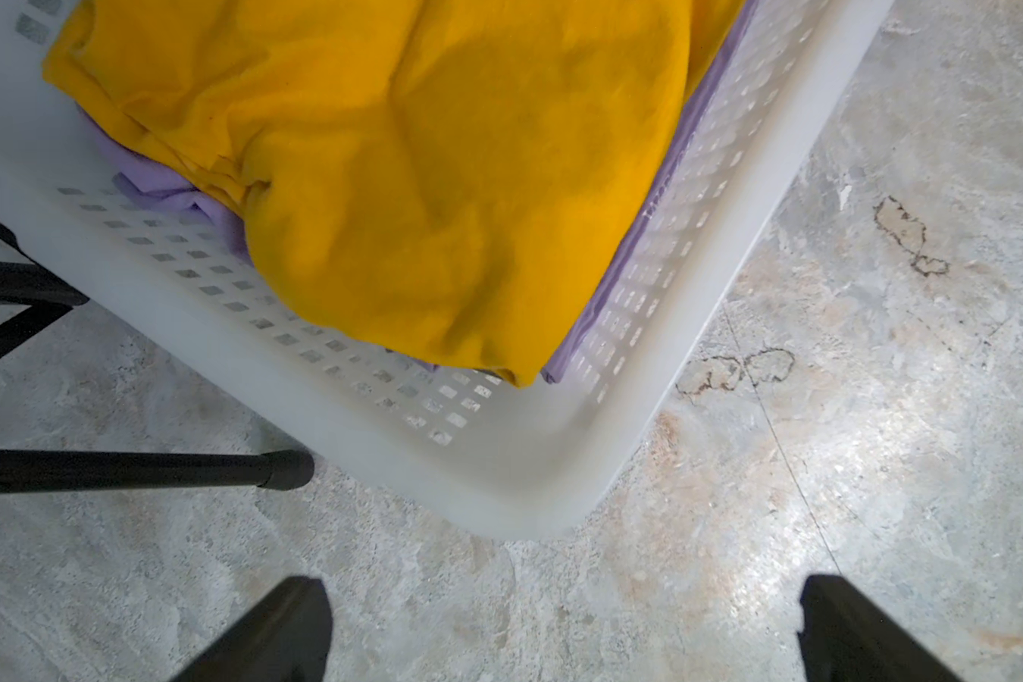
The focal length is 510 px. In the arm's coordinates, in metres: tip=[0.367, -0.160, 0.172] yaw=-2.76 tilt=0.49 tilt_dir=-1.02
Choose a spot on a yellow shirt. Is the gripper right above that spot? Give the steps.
Yellow shirt: at (433, 124)
Where the gripper would land: (581, 491)
Error right in the image ~ -0.055 m
Error up in the image ~ 0.114 m
Image right, in the arm's axes = (cos(yaw), sin(yaw)) = (cos(-2.76), sin(-2.76)) = (-0.928, -0.372)
Image up, in the arm's axes = (-sin(yaw), cos(yaw)) = (0.372, -0.928)
Move = error right * image right + error up * image up = -0.055 * (-0.928, -0.372) + 0.114 * (0.372, -0.928) = (0.093, -0.085) m
New position = tip + move = (0.367, -0.160) + (0.093, -0.085) = (0.460, -0.245) m
Length of the move = sqrt(0.093**2 + (-0.085)**2) = 0.126 m
Lined up (within 0.02 m)? 0.126 >= 0.02, so no
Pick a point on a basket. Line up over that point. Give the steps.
Basket: at (552, 479)
Where the gripper would land: (581, 491)
Error right in the image ~ -0.009 m
Error up in the image ~ 0.002 m
Image right, in the arm's axes = (cos(yaw), sin(yaw)) = (cos(-2.76), sin(-2.76)) = (-0.928, -0.372)
Image up, in the arm's axes = (-sin(yaw), cos(yaw)) = (0.372, -0.928)
Move = error right * image right + error up * image up = -0.009 * (-0.928, -0.372) + 0.002 * (0.372, -0.928) = (0.009, 0.001) m
New position = tip + move = (0.367, -0.160) + (0.009, 0.001) = (0.376, -0.159) m
Length of the move = sqrt(0.009**2 + 0.001**2) = 0.009 m
Already lined up (within 0.02 m)? 0.009 < 0.02, so yes
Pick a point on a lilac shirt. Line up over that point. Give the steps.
Lilac shirt: at (174, 196)
Where the gripper would land: (581, 491)
Error right in the image ~ -0.155 m
Error up in the image ~ 0.091 m
Image right, in the arm's axes = (cos(yaw), sin(yaw)) = (cos(-2.76), sin(-2.76)) = (-0.928, -0.372)
Image up, in the arm's axes = (-sin(yaw), cos(yaw)) = (0.372, -0.928)
Move = error right * image right + error up * image up = -0.155 * (-0.928, -0.372) + 0.091 * (0.372, -0.928) = (0.178, -0.027) m
New position = tip + move = (0.367, -0.160) + (0.178, -0.027) = (0.545, -0.187) m
Length of the move = sqrt(0.178**2 + (-0.027)**2) = 0.180 m
Already lined up (within 0.02 m)? 0.180 >= 0.02, so no
